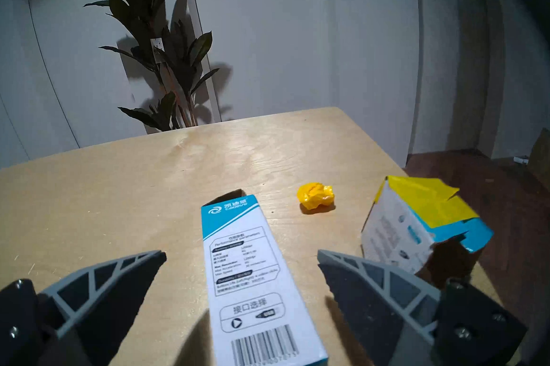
Question: What's the distance from my viewpoint to the slim blue-and-white carton (m)?
Answer: 0.113

Question: Range to the crushed yellow-and-blue box (m)?
Answer: 0.105

Question: Do you know how wide the crumpled yellow paper ball is (m)?
Answer: 0.033

